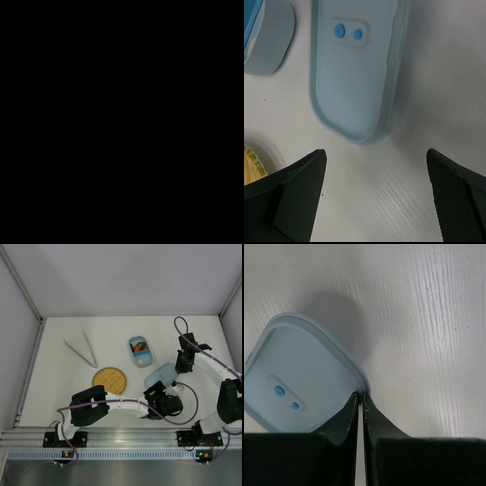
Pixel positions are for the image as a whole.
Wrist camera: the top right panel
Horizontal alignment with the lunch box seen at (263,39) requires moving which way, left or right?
It's left for the lunch box seen at (263,39).
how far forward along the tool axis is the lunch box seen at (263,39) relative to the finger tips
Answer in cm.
Estimated 12.4 centimetres.
